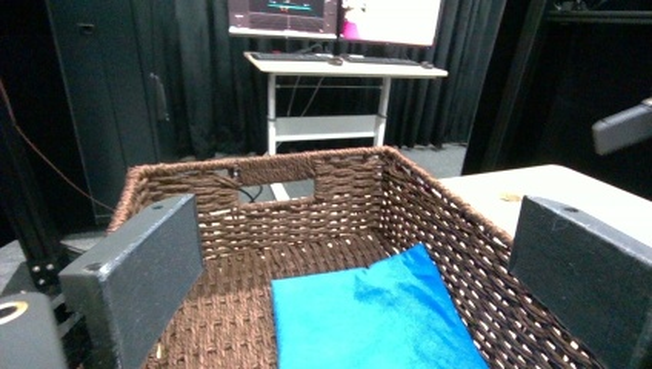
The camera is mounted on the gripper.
**the depth at the brown wicker basket seen at (460,223), in cm?**
28

**How much deeper does pixel (552,33) sit in the image than the folded blue cloth seen at (374,319), in cm?**
120

**distance from the folded blue cloth seen at (374,319) to the brown wicker basket seen at (460,223), in cm?**
11

